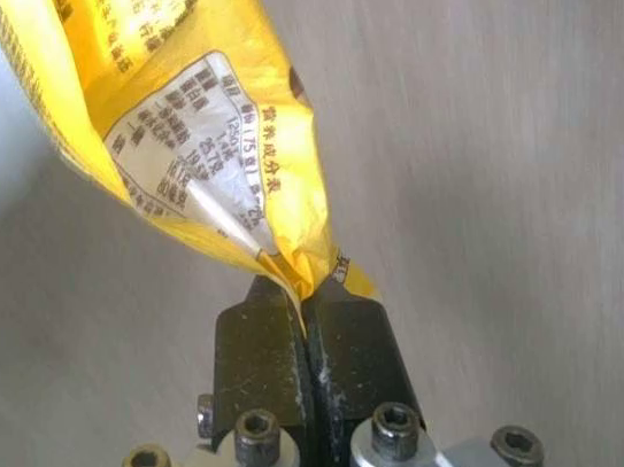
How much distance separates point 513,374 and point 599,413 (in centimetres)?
4.5

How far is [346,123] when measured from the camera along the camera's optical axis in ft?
1.270

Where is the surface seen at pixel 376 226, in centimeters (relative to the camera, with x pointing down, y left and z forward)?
(-0.3, -4.0, 36.8)

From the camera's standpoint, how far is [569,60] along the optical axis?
366 mm

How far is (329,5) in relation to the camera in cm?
40.8

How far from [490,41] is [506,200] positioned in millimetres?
80

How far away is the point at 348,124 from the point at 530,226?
0.122m

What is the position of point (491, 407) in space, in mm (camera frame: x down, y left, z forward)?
(76, -102, 332)

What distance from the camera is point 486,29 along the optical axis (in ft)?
1.250

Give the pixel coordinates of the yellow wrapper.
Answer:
(149,62)

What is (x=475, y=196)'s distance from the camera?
36.0 cm

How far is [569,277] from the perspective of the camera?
1.113ft

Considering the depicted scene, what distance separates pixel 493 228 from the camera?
35.4 cm

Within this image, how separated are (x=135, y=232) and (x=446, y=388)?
0.229 meters

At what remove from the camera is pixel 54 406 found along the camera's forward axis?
39.0cm
